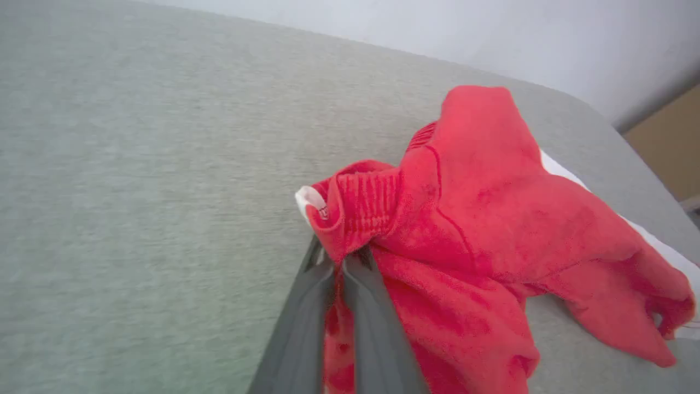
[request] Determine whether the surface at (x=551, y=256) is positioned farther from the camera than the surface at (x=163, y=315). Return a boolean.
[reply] True
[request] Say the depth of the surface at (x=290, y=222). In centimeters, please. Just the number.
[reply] 14.3
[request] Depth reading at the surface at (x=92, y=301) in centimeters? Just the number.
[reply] 10.1
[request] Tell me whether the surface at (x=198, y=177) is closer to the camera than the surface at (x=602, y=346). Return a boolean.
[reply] True
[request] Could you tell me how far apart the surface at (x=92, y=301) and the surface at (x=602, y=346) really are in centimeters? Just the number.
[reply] 29.6
